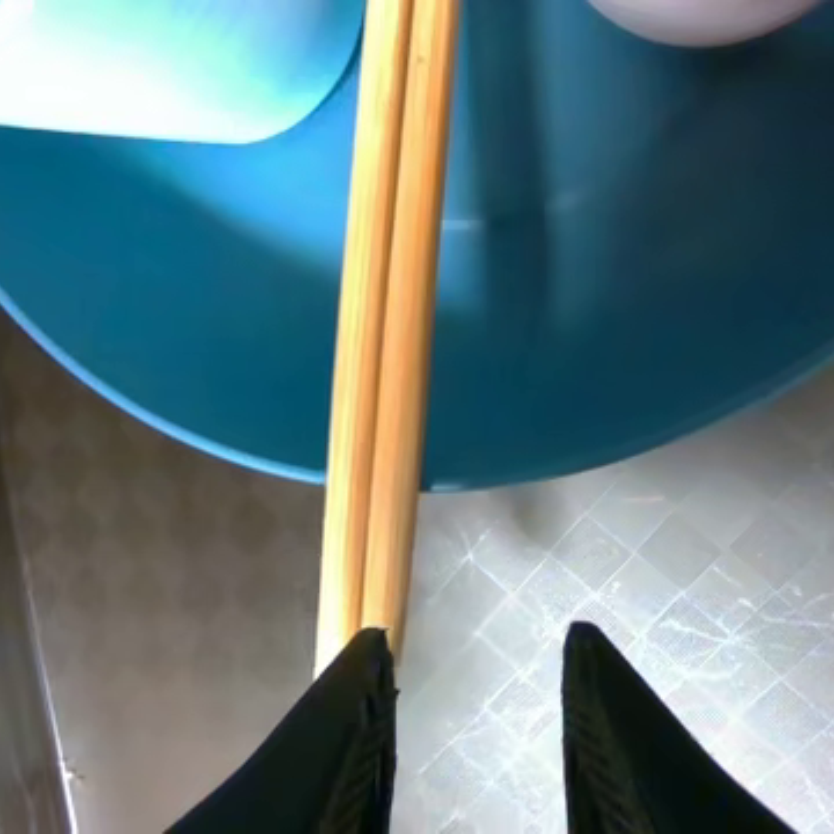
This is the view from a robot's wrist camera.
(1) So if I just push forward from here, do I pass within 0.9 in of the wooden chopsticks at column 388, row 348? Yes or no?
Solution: No.
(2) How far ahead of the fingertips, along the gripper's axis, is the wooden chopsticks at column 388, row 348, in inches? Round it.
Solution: 1
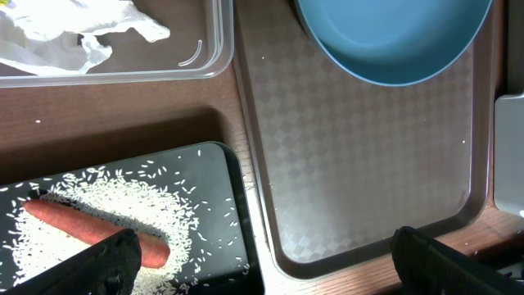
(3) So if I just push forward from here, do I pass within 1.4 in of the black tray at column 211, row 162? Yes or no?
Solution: No.
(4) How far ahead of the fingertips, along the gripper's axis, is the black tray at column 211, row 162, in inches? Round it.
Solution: 7
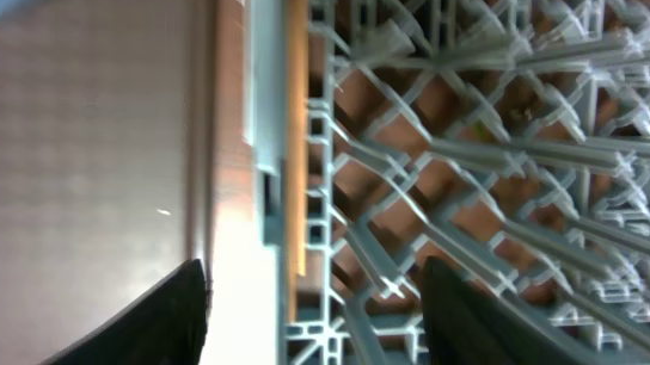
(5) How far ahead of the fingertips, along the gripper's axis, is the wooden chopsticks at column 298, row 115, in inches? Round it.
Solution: 5
